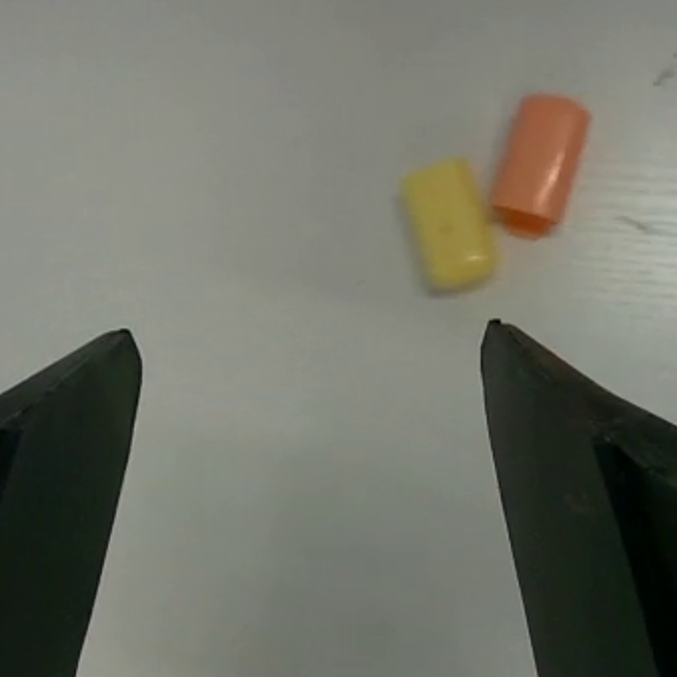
From the lens, the orange cap @ column 547, row 133 is about 252mm away.
The arm's lateral step to align the jaws with the orange cap @ column 547, row 133 is 73mm right.
